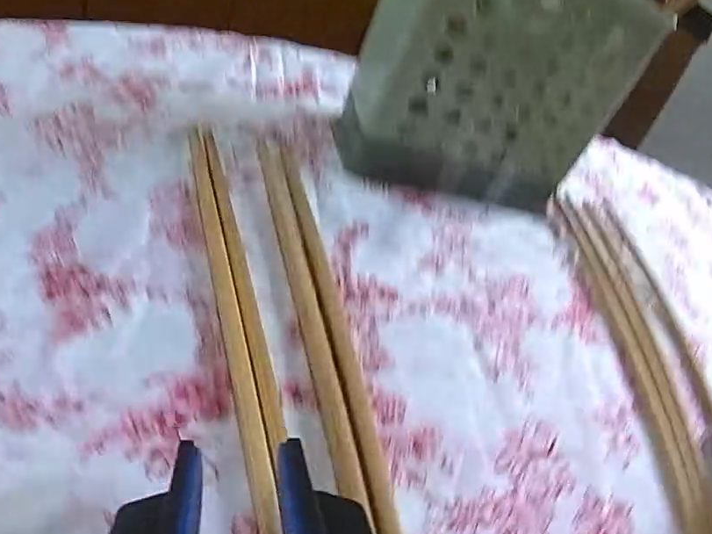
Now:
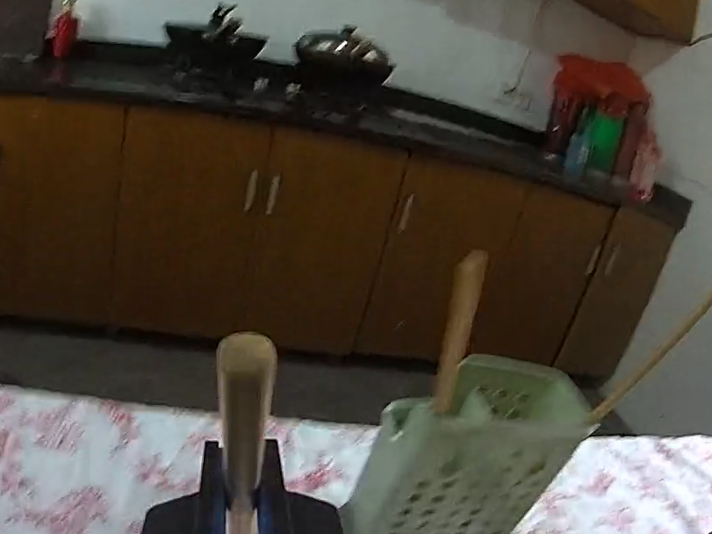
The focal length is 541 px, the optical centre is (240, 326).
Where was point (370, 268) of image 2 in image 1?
[368, 12]
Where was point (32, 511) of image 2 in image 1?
out of view
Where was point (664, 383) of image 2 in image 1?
hidden
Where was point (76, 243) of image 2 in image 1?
out of view
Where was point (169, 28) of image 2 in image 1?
out of view
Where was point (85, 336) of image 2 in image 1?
hidden
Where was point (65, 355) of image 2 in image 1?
hidden
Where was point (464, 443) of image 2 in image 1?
out of view
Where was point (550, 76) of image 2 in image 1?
out of view
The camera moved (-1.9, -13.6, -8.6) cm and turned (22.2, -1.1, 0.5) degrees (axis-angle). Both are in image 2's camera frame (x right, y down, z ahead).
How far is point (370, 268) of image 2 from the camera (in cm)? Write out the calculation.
Match in image 1: (368, 12)
Lens distortion: too large to triangulate
Depth ≈ 149.6 cm
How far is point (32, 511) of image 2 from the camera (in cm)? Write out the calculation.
Match in image 1: out of view, so can't triangulate
Depth ≈ 32.9 cm
